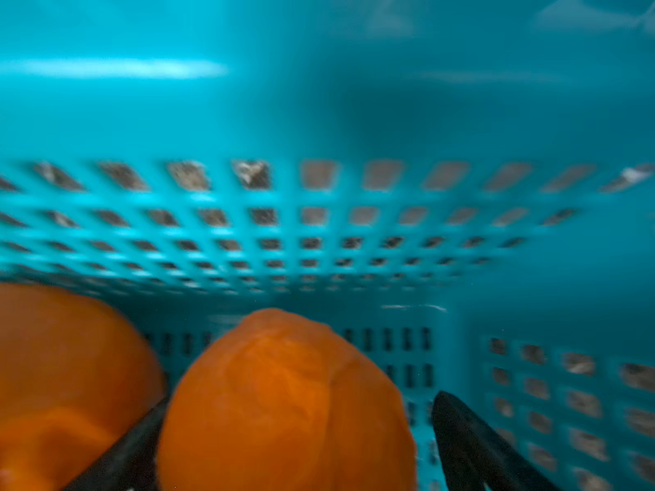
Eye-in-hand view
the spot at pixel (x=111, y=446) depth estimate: 2.7 inches.
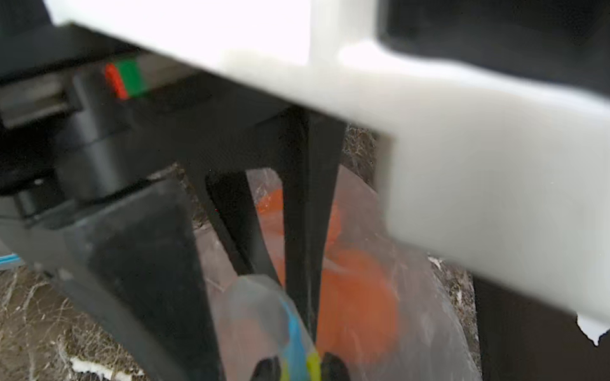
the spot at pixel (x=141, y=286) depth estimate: 3.3 inches.
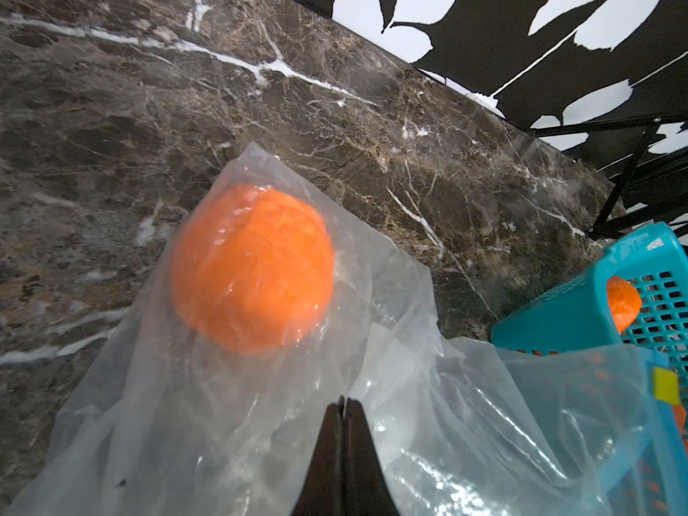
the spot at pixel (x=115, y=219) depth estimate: 6.0 inches.
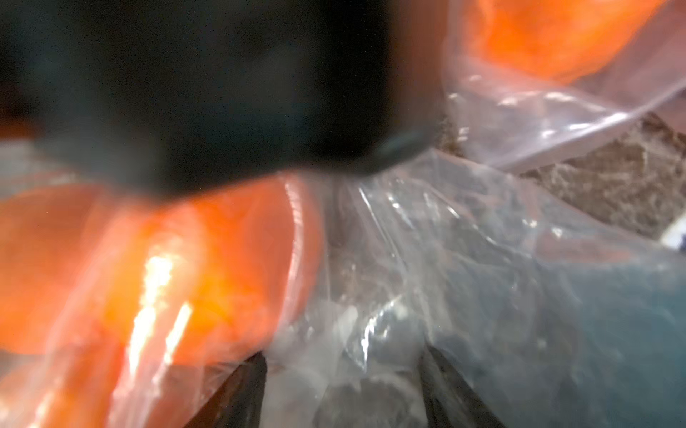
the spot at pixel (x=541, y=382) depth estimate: 3.4 inches.
